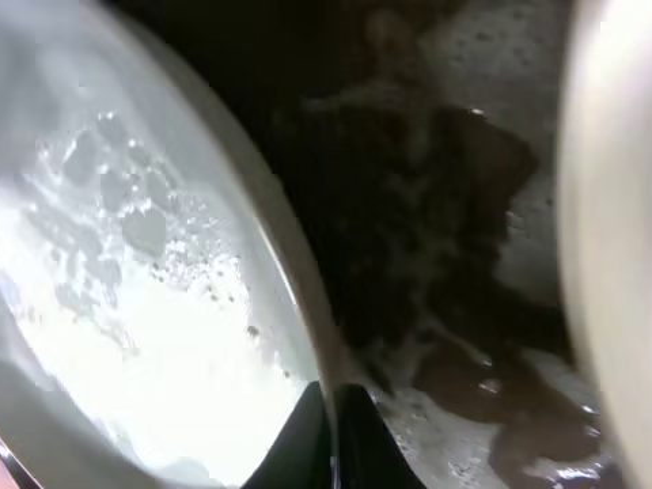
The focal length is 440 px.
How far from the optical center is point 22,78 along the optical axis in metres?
0.116

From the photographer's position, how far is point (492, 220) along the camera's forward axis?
0.252ft

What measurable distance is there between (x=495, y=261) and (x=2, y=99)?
13.5cm

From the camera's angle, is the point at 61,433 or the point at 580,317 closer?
the point at 580,317

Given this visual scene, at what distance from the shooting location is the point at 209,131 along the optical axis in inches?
3.83

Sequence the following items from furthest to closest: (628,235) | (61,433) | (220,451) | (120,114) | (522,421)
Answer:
(61,433) > (220,451) > (120,114) > (522,421) > (628,235)

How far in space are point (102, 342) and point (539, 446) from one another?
131 mm

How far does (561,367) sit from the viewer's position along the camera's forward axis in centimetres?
7.9

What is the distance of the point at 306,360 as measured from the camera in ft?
0.350

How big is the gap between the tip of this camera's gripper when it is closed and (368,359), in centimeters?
1.3

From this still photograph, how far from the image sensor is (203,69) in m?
0.097

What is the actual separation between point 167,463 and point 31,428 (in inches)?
2.13

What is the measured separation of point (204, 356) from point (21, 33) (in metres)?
0.094

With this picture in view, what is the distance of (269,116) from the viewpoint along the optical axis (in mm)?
92

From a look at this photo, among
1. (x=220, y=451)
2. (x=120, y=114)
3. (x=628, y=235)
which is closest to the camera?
(x=628, y=235)

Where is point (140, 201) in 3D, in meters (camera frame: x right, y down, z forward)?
(-0.049, -0.011, 0.118)

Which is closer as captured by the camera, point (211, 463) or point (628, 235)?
point (628, 235)

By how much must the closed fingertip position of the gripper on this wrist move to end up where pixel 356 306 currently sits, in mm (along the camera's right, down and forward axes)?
(5, -21, 3)

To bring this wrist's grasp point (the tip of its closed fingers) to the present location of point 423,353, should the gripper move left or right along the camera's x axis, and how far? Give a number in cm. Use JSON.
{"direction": "right", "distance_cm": 1.9}

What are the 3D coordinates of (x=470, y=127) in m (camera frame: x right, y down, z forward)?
(0.024, -0.020, 0.073)

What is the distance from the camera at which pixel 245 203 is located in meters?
0.100

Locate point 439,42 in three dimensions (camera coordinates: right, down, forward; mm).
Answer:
(19, -33, 71)

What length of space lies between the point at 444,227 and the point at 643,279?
0.032 metres

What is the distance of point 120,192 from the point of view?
0.120 m

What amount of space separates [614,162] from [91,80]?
0.112 meters

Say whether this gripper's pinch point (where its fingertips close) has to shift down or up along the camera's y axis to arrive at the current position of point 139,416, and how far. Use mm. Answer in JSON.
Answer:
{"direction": "down", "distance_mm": 25}

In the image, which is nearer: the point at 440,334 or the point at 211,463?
the point at 440,334
